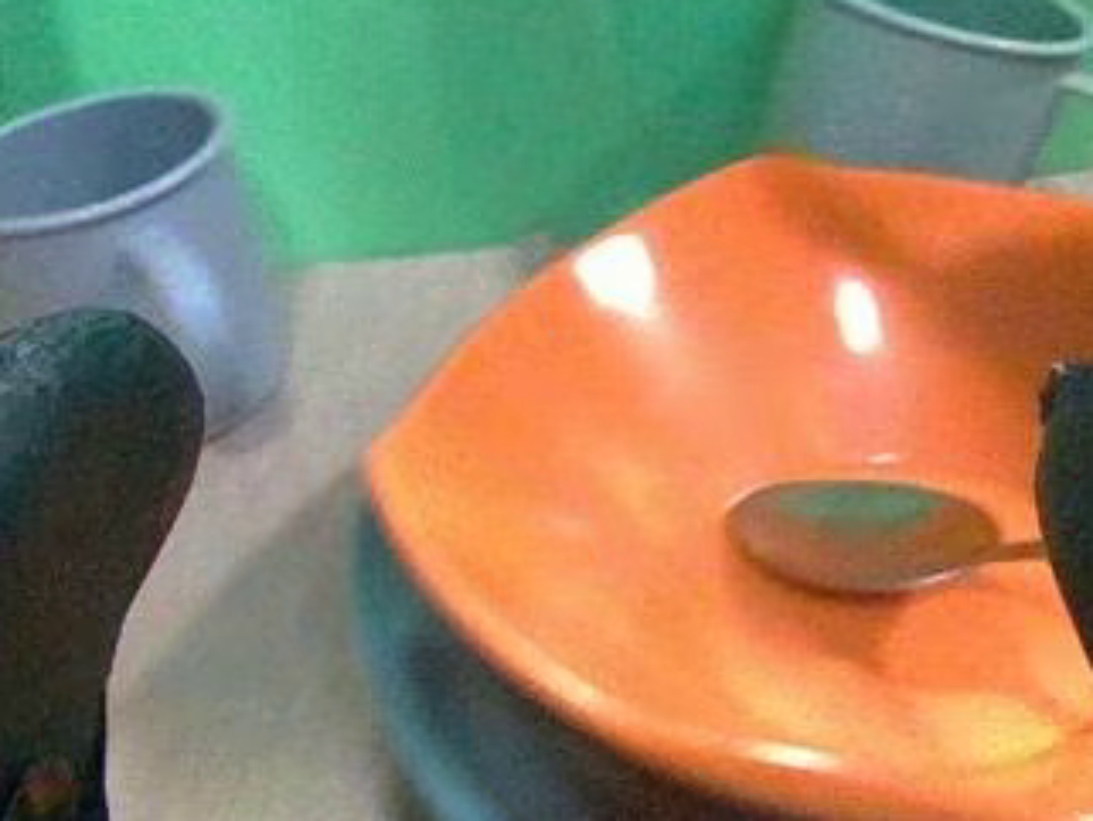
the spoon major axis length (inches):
2.3
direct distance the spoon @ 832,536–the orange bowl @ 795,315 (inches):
2.2
